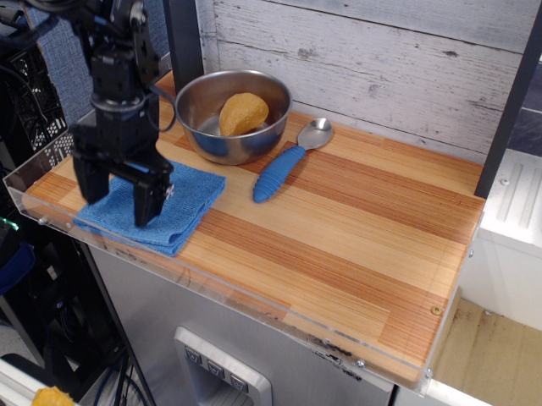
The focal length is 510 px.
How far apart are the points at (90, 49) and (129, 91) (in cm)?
4.1
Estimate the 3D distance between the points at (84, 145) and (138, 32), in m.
0.126
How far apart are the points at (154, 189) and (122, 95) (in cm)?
8.0
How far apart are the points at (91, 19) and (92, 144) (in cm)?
13.0
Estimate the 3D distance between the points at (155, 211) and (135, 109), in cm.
10.1
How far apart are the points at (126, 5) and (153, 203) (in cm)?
16.9
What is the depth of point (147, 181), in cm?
41.3
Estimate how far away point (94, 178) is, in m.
0.452
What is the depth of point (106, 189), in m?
0.474
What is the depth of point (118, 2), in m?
0.325
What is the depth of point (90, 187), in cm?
45.2
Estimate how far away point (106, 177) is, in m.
0.466
